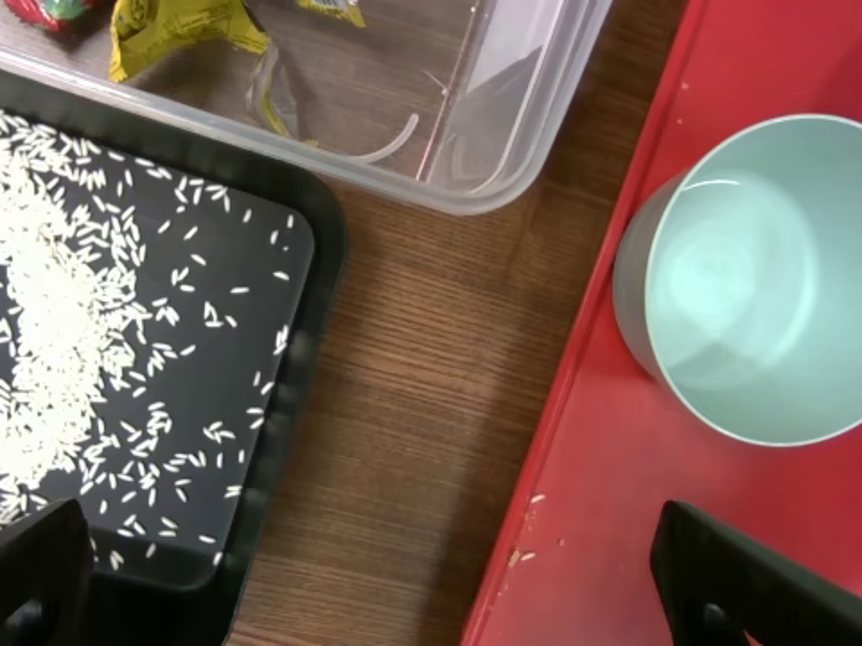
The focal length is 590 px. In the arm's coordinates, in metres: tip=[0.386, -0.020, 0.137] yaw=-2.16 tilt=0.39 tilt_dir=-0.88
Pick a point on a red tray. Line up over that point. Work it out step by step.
Red tray: at (839, 501)
Spot straight below the gripper: (333, 377)
Offset right in the picture ~ 0.240 m
Offset up in the picture ~ -0.062 m
Picture right, in the arm's axes = (cos(yaw), sin(yaw)) = (cos(-2.16), sin(-2.16)) = (-0.556, -0.831)
Picture up, in the arm's axes = (-sin(yaw), cos(yaw)) = (0.831, -0.556)
Move = offset right * picture right + offset up * picture up = 0.240 * (-0.556, -0.831) + (-0.062) * (0.831, -0.556) = (-0.185, -0.165) m
New position = tip + move = (0.386, -0.020) + (-0.185, -0.165) = (0.201, -0.185) m
Length of the move = sqrt((-0.185)**2 + (-0.165)**2) = 0.248 m
Already lined up (within 0.02 m)? 0.248 >= 0.02, so no
